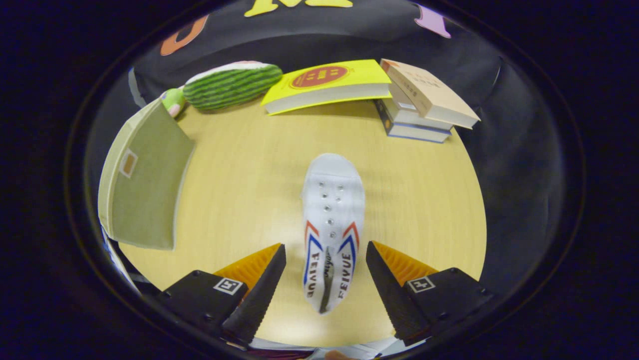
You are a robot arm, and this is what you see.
Prompt: Estimate the distance that separates the yellow book at <327, 84> and the counter at <239, 200>. Answer in cm. Answer in a sentence.
Response: distance from the yellow book at <327, 84> to the counter at <239, 200> is roughly 27.7 centimetres

Prompt: Estimate the distance that separates the spot at pixel <238, 189> and the spot at pixel <234, 164>. Answer in cm. Answer in a sentence.
Response: distance from the spot at pixel <238, 189> to the spot at pixel <234, 164> is roughly 5.7 centimetres

Prompt: Estimate the distance that separates the striped green watermelon-shaped plush at <232, 84> and the spot at pixel <460, 189>. Answer in cm. Answer in a sentence.
Response: distance from the striped green watermelon-shaped plush at <232, 84> to the spot at pixel <460, 189> is roughly 57.2 centimetres

Prompt: Estimate the distance that separates the spot at pixel <379, 158> and the spot at pixel <233, 226>. Answer in cm. Answer in a sentence.
Response: distance from the spot at pixel <379, 158> to the spot at pixel <233, 226> is roughly 27.4 centimetres

Prompt: Estimate the distance that separates the spot at pixel <202, 122> and the spot at pixel <232, 238>. Answer in cm. Answer in a sentence.
Response: distance from the spot at pixel <202, 122> to the spot at pixel <232, 238> is roughly 35.3 centimetres

Prompt: i need the depth for the yellow book at <327, 84>
Answer in cm. Answer in a sentence.
Response: The yellow book at <327, 84> appears at a camera distance of 24.7 centimetres.

